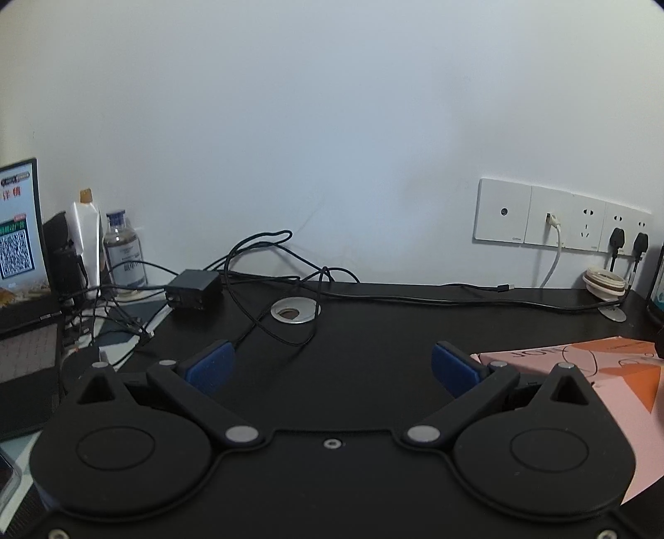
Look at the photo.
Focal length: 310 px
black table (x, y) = (374, 332)
